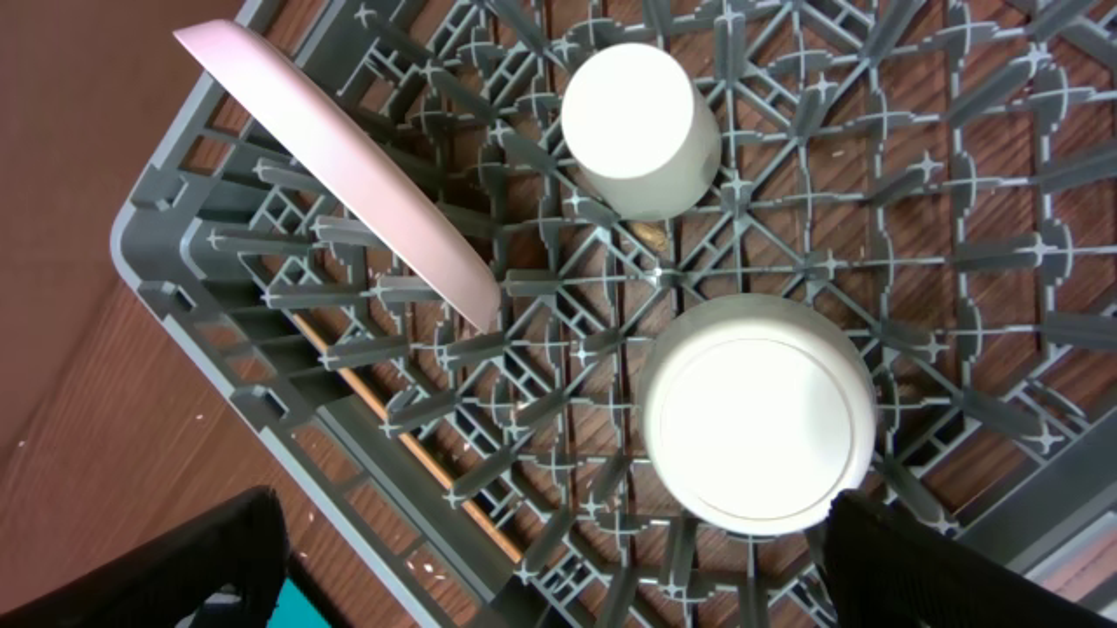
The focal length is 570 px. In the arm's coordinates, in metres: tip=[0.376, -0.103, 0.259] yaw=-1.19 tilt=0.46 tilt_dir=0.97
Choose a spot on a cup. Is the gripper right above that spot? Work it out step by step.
Cup: at (758, 393)
Spot straight below the gripper: (655, 370)
Gap right in the picture: about 0.045 m
Gap up in the picture: about -0.007 m
Picture right, in the arm's axes = (cos(yaw), sin(yaw)) = (cos(-1.19), sin(-1.19)) = (0.372, -0.928)
Picture up, in the arm's axes = (-sin(yaw), cos(yaw)) = (0.928, 0.372)
Move = gap right * picture right + gap up * picture up = 0.045 * (0.372, -0.928) + (-0.007) * (0.928, 0.372) = (0.010, -0.044) m
Target = tip + move = (0.376, -0.103) + (0.010, -0.044) = (0.386, -0.147) m
Distance to move = sqrt(0.010^2 + (-0.044)^2) = 0.045 m
Lined up (within 0.02 m)? 0.045 >= 0.02, so no
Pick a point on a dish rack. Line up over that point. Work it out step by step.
Dish rack: at (936, 241)
Spot straight below the gripper: (655, 370)
Gap right in the picture: about 0.143 m
Gap up in the picture: about 0.064 m
Picture right, in the arm's axes = (cos(yaw), sin(yaw)) = (cos(-1.19), sin(-1.19)) = (0.372, -0.928)
Picture up, in the arm's axes = (-sin(yaw), cos(yaw)) = (0.928, 0.372)
Move = gap right * picture right + gap up * picture up = 0.143 * (0.372, -0.928) + 0.064 * (0.928, 0.372) = (0.113, -0.109) m
Target = tip + move = (0.376, -0.103) + (0.113, -0.109) = (0.489, -0.212) m
Distance to move = sqrt(0.113^2 + (-0.109)^2) = 0.157 m
Lined up before the move (within 0.02 m)? 0.157 >= 0.02, so no
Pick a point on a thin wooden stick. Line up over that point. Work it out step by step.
Thin wooden stick: at (308, 330)
Spot straight below the gripper: (655, 370)
Gap right in the picture: about -0.255 m
Gap up in the picture: about 0.005 m
Picture right, in the arm's axes = (cos(yaw), sin(yaw)) = (cos(-1.19), sin(-1.19)) = (0.372, -0.928)
Picture up, in the arm's axes = (-sin(yaw), cos(yaw)) = (0.928, 0.372)
Move = gap right * picture right + gap up * picture up = -0.255 * (0.372, -0.928) + 0.005 * (0.928, 0.372) = (-0.090, 0.239) m
Target = tip + move = (0.376, -0.103) + (-0.090, 0.239) = (0.286, 0.136) m
Distance to move = sqrt((-0.090)^2 + 0.239^2) = 0.255 m
Lined up before the move (within 0.02 m)? 0.255 >= 0.02, so no
